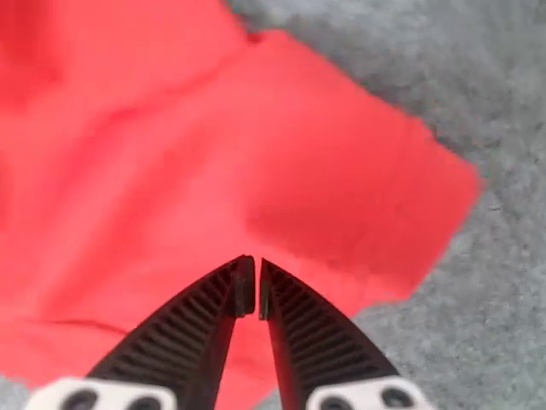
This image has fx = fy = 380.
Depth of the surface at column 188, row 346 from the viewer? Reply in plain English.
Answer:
Roughly 90 millimetres.
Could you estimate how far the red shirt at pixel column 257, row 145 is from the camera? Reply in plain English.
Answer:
About 144 millimetres from the camera.
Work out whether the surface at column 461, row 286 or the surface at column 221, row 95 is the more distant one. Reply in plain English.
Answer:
Farther: the surface at column 461, row 286
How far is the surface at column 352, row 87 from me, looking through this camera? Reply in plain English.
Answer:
I'd estimate 137 millimetres.
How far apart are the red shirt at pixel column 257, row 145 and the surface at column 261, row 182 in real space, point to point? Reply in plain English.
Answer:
14 millimetres
